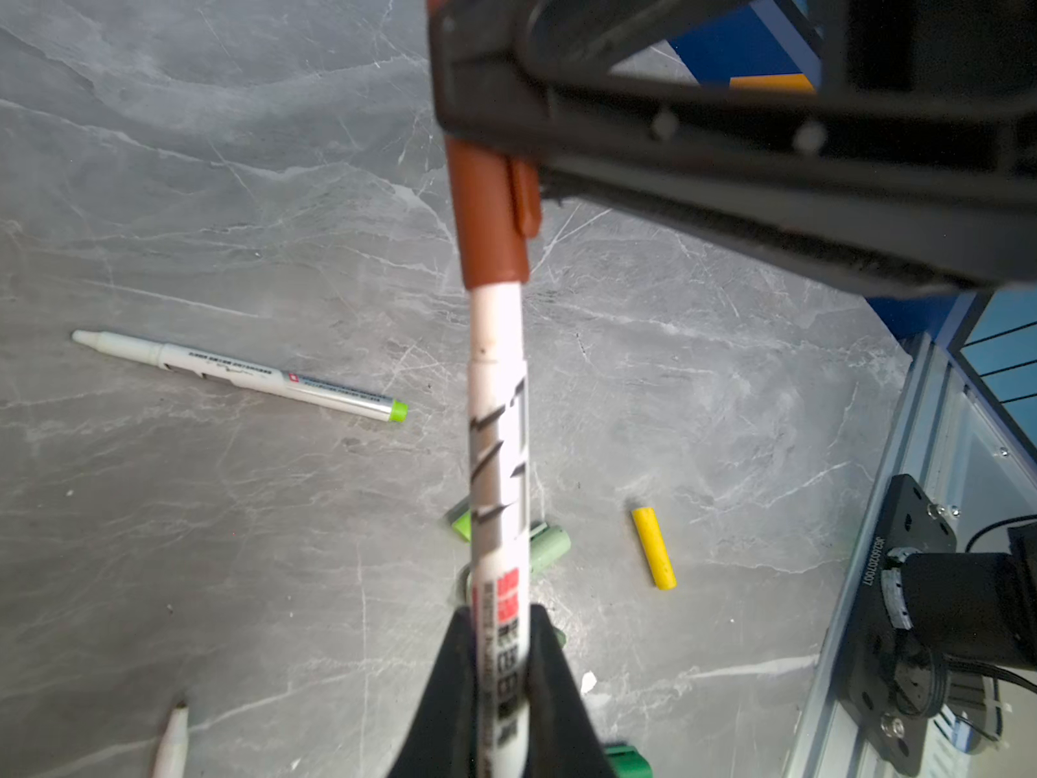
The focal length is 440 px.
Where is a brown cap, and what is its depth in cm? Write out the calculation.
Position in the image: (494, 209)
Edges: (454, 214), (541, 203)
Span in pixels = √((541 − 454)² + (214 − 203)²) = 88 px
True span ≈ 1.3 cm
Distance = focal length × true span ÷ span in pixels = 440 × 1.3 ÷ 88 = 6.5 cm
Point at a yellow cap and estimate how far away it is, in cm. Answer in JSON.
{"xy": [653, 548], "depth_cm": 24.1}
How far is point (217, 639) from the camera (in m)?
0.161
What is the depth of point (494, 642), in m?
0.073
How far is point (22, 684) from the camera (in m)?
0.138
